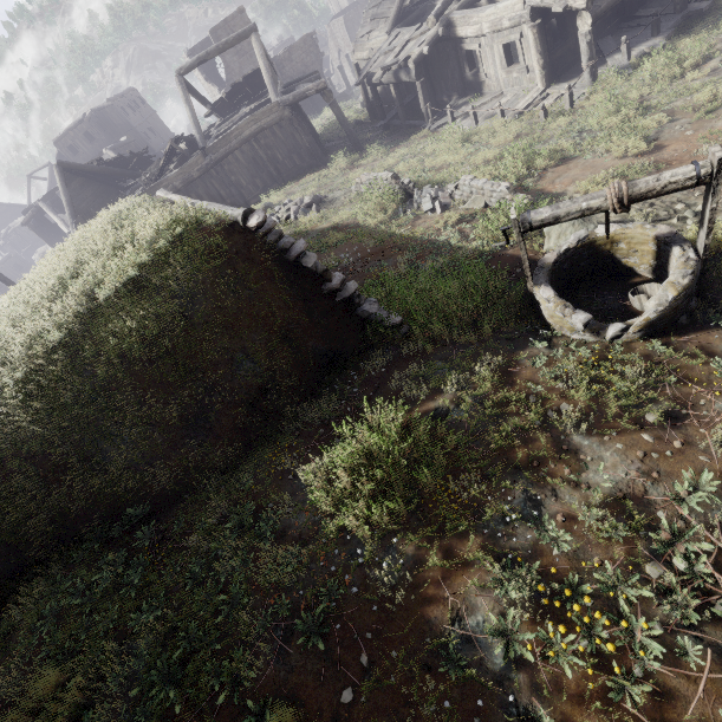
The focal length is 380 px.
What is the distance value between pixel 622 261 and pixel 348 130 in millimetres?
17859

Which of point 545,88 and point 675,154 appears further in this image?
point 545,88

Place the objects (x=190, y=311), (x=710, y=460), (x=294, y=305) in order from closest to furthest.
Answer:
(x=710, y=460)
(x=190, y=311)
(x=294, y=305)

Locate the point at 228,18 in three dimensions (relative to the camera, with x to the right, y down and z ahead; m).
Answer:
(-12.12, -31.44, 35.41)

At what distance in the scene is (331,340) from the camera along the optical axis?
6.41m

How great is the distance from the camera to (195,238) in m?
5.77

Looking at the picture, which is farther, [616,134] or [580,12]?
[580,12]

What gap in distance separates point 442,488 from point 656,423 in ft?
8.10

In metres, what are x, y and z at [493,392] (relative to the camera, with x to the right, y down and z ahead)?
(1.85, 0.45, 5.22)

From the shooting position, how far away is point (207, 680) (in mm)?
3633

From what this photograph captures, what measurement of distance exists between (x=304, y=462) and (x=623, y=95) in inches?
614

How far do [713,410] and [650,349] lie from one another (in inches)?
40.6

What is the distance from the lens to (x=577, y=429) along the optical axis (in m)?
4.41

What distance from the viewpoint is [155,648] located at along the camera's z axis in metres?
4.02

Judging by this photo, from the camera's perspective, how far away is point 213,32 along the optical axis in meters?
35.3

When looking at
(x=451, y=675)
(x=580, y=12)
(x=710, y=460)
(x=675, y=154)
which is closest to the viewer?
(x=451, y=675)

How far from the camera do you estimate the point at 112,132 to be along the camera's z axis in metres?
41.4

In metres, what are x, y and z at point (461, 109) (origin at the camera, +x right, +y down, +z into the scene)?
(4.80, -11.99, 18.13)

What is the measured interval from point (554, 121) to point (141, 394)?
15.4 m

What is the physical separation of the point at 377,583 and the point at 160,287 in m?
4.94

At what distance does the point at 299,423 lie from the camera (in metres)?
5.79

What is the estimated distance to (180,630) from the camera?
13.3 feet

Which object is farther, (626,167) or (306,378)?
(626,167)
